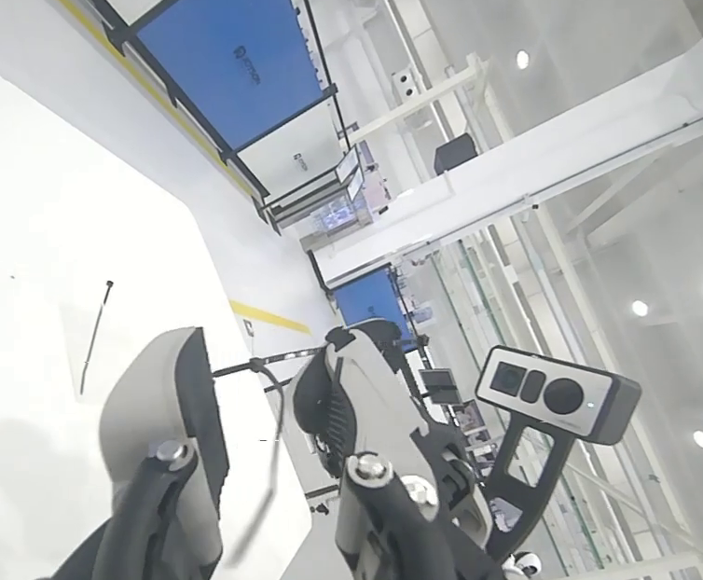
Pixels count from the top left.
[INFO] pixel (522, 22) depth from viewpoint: 4.08 meters.
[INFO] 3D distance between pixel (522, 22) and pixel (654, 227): 1.96 meters.
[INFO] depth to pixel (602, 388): 0.22 meters.
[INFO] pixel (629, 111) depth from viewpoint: 2.97 meters.
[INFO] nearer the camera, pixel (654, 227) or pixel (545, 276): Pixel (654, 227).
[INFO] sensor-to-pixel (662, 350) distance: 3.85 meters.
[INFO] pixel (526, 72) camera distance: 4.13 meters.
